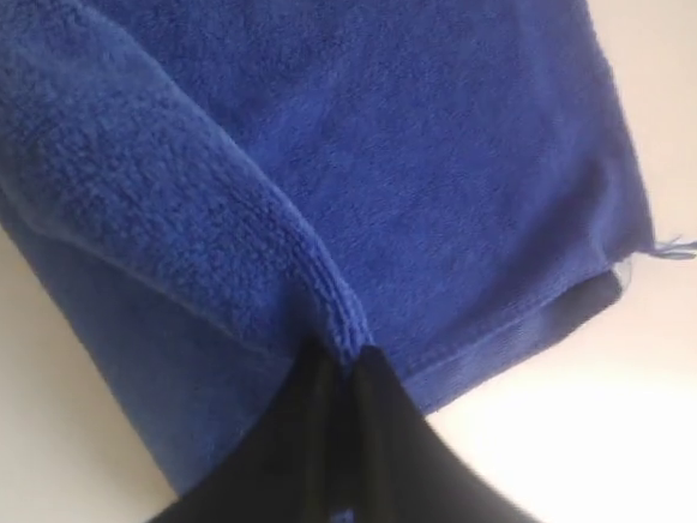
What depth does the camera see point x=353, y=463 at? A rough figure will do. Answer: 10 centimeters
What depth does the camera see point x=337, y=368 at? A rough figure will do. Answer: 11 centimeters
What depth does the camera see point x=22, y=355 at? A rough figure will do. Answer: 17 centimeters
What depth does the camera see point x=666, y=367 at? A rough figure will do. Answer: 29 centimeters
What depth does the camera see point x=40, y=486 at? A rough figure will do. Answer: 17 centimeters
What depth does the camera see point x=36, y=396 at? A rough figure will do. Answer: 17 centimeters
